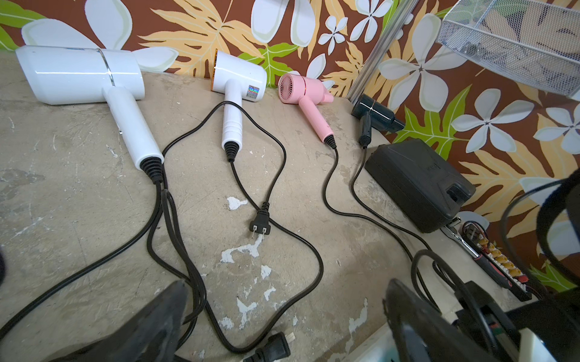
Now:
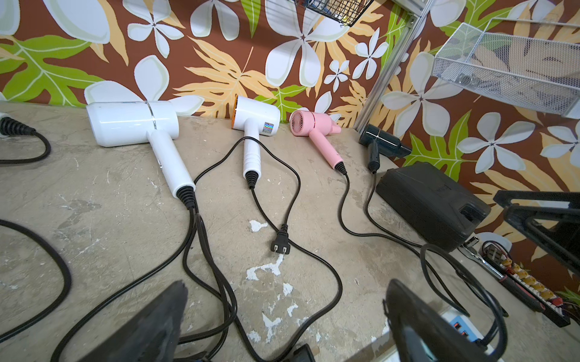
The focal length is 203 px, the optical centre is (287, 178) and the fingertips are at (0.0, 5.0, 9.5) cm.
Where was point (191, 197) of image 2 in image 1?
[158, 170]
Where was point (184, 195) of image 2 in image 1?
[150, 168]
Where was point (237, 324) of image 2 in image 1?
[207, 311]
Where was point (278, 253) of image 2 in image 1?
[257, 234]
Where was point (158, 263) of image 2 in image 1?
[118, 246]
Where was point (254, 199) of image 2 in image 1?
[233, 173]
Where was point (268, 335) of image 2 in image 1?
[242, 321]
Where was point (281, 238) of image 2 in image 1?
[261, 217]
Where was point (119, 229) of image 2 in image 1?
[69, 205]
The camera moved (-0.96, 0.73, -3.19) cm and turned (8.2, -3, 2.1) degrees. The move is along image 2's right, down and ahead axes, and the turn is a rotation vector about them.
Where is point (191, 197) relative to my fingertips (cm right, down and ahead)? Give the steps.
In image 1: (158, 170)
Lens distortion: small
With the camera's turn undone = (158, 170) rotated by (-8.2, 3, -2.1) degrees = (172, 203)
Shift in x = 172 - 191 = -19 px
Pixels from centre = 172 - 287 = -115 px
Depth = (focal length × move right - pixels from centre × move ahead) / shift = (203 × (-0.96) - (-115) × (-3.19)) / (-19) = (-194.88 - 366.85) / (-19) = -561.73 / (-19) = 29.6 cm
Right of the camera ≈ -14.1 cm
Down from the camera ≈ 2.6 cm
From the fingertips = (right, down, depth) - fingertips = (-14.1, 2.6, 29.6) - (0.0, 5.0, 9.5) = (-14.1, -2.4, 20.1) cm
Would the fingertips close on that exact spot? no
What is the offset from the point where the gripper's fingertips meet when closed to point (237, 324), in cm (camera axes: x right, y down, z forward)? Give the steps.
In image 1: (207, 311)
Lens distortion: small
With the camera's turn undone = (207, 311) rotated by (-8.2, 3, -2.1) degrees = (217, 357)
Shift in y = 357 - 324 = 33 px
Pixels from centre = 357 - 178 = 179 px
Depth = (focal length × move down - pixels from centre × move ahead) / shift = (203 × 0.73 - 179 × (-3.19)) / 33 = (148.19 - (-571.01)) / 33 = 719.2 / 33 = 21.8 cm
Right of the camera ≈ -5.4 cm
Down from the camera ≈ 14.8 cm
From the fingertips = (right, down, depth) - fingertips = (-5.4, 14.8, 21.8) - (0.0, 5.0, 9.5) = (-5.4, 9.8, 12.3) cm
Would the fingertips close on that exact spot? no
